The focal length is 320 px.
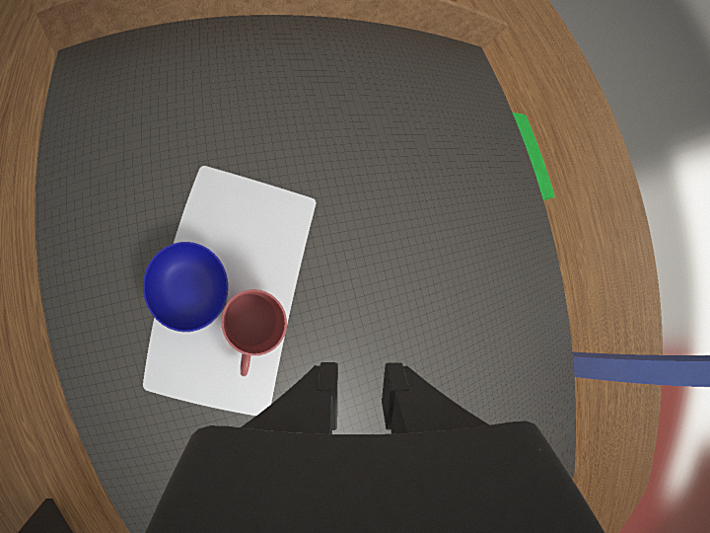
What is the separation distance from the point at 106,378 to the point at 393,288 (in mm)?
520

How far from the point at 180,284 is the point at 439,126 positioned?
0.624m

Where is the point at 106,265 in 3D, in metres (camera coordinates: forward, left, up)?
(0.394, 0.390, 0.002)

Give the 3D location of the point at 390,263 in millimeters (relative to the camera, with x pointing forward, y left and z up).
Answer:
(577, -64, 6)

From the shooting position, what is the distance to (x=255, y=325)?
1.545ft

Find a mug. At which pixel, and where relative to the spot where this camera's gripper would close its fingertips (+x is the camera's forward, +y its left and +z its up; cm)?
(253,325), offset (34.7, 15.8, -4.4)

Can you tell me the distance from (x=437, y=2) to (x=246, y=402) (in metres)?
0.972

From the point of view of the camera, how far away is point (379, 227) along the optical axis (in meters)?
0.578

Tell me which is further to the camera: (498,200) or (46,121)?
(498,200)

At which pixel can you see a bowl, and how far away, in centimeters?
(185, 286), 43.7 centimeters

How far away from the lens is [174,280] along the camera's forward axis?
0.431 m

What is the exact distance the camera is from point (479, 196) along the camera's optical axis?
2.260 ft

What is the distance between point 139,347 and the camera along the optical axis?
0.401m

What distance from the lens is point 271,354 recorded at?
1.567 feet

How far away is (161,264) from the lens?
41.0cm

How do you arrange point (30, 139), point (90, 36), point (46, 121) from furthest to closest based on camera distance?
1. point (30, 139)
2. point (90, 36)
3. point (46, 121)

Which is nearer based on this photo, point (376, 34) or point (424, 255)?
point (424, 255)

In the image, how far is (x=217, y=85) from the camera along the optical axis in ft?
1.613

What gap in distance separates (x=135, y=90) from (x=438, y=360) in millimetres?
782
